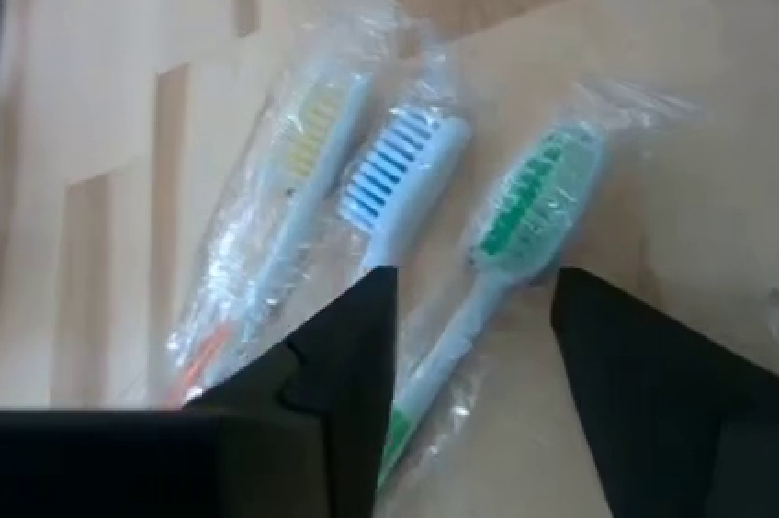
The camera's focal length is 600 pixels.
Q: If the green-headed brush at (533, 197) were moved to the other side of the yellow-headed brush at (305, 158), which way would it travel in the picture, left or right?
A: left
Q: Which piece, right or left, would the blue-headed brush at (397, 173) land in if the picture were sliced top to bottom at a point between the blue-headed brush at (397, 173) and the green-headed brush at (533, 197)?
A: left
